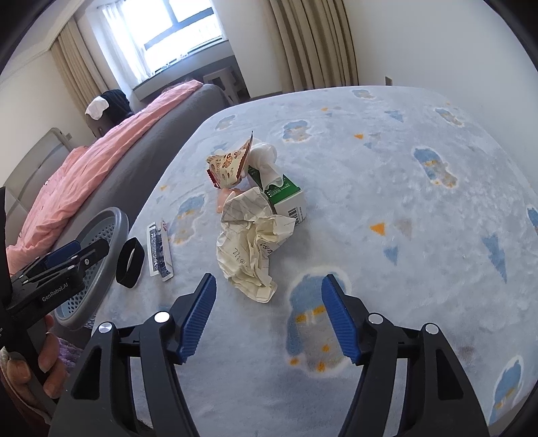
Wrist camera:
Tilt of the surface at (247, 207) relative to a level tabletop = 61°
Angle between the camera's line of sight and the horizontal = 47°
